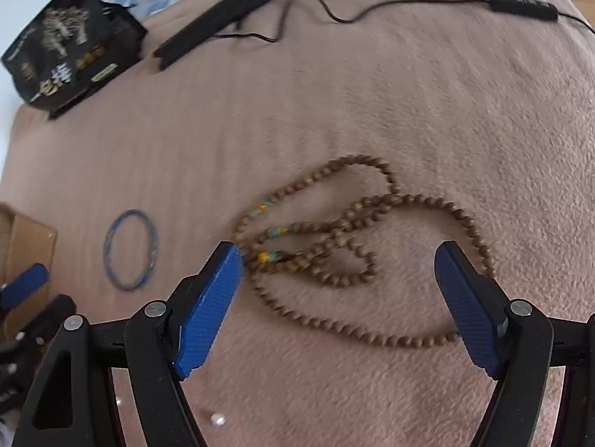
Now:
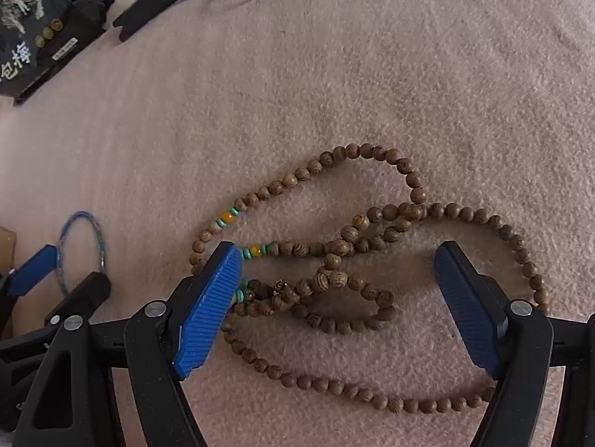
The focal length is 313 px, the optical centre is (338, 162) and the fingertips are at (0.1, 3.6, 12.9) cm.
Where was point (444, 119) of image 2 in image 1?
[416, 137]
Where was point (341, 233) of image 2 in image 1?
[342, 214]
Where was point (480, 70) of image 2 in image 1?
[446, 100]
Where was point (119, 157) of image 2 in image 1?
[167, 165]
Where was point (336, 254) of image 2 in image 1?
[338, 228]
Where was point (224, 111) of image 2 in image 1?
[257, 131]
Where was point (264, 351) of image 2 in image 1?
[286, 301]
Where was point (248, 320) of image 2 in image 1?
[275, 277]
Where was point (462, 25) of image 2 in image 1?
[436, 64]
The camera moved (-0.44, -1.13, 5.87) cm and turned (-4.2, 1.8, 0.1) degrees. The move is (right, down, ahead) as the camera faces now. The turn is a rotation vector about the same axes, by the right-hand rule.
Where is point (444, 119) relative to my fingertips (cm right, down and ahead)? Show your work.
Same point in image 1: (416, 137)
Lens distortion: small
With the camera's turn undone = (416, 137) rotated by (4.2, -1.8, -0.1) degrees = (406, 114)
Parallax in x = 406 - 444 = -38 px
Pixels from centre = 406 - 338 = 68 px
Depth = (focal length * move right - pixels from centre * move ahead) / parallax = (313 * (-0.44) - 68 * 5.87) / (-38) = (-137.72 - 399.16) / (-38) = -536.88 / (-38) = 14.1 cm
Right of the camera: about 5.0 cm
Down from the camera: about -2.0 cm
Offset = (right, down, depth) - fingertips = (5.0, -2.0, 14.1) - (0.1, 3.6, 12.9) = (4.9, -5.6, 1.2) cm
Between the fingers? no
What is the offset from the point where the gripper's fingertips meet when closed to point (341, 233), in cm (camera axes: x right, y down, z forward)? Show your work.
Same point in image 1: (342, 214)
Lens distortion: small
With the camera's turn undone = (342, 214) rotated by (4.2, -1.8, -0.1) degrees = (332, 191)
Parallax in y = 191 - 233 = -42 px
Pixels from centre = 191 - 162 = 29 px
Depth = (focal length * move down - pixels from centre * move ahead) / parallax = (313 * (-1.13) - 29 * 5.87) / (-42) = (-353.69 - 170.23) / (-42) = -523.92 / (-42) = 12.5 cm
Right of the camera = (x - centre x) * depth / focal length = (341 - 338) * 12.5 / 313 = 0.1 cm
Down from the camera = (y - centre y) * depth / focal length = (233 - 162) * 12.5 / 313 = 2.8 cm
Offset = (right, down, depth) - fingertips = (0.1, 2.8, 12.5) - (0.1, 3.6, 12.9) = (0.0, -0.8, -0.4) cm
Between the fingers? yes
